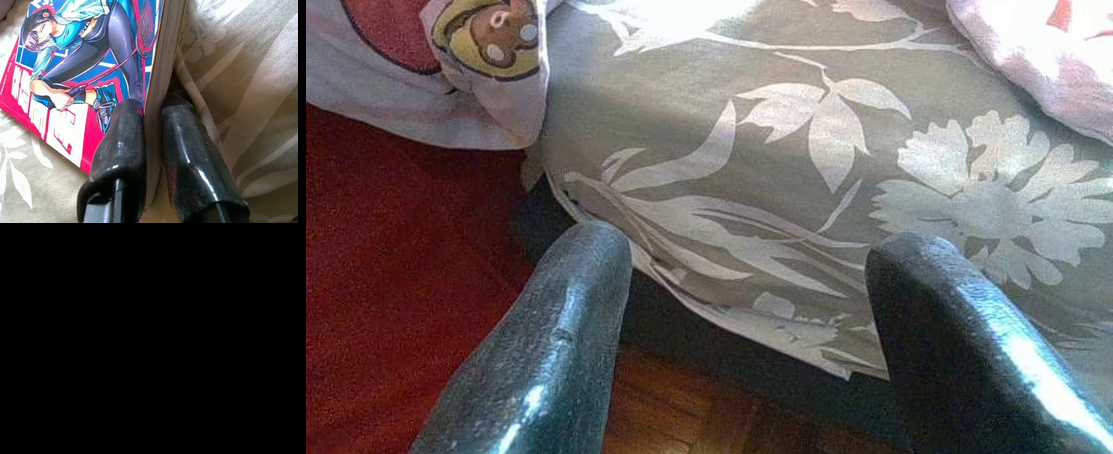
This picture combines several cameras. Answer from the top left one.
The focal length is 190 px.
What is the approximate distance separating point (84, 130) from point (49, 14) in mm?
131

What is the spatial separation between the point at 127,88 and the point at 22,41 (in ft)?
0.526

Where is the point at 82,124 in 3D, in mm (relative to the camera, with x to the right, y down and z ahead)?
(-43, 10, 126)

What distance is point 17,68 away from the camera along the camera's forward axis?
0.190 meters

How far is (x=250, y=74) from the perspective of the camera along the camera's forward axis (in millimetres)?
86

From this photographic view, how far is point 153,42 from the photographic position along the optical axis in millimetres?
87

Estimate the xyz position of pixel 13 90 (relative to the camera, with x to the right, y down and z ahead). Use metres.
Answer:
(-0.133, -0.019, 0.187)

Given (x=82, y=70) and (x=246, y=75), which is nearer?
(x=246, y=75)

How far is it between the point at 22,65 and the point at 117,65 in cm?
12.7

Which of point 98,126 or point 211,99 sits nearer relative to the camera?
point 211,99

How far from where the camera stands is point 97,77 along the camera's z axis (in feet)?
0.408

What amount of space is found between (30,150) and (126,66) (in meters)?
0.112

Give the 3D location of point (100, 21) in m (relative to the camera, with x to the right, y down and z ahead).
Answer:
(-0.033, -0.063, 0.133)

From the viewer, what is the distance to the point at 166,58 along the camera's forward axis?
0.087 meters

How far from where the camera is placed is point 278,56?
0.081 metres

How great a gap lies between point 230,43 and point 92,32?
0.310 feet

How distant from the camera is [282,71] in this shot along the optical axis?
0.079 metres

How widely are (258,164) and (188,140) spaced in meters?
0.046

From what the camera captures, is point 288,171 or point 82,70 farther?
point 82,70

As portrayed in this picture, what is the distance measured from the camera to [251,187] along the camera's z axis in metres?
0.086

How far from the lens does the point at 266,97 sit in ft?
0.267
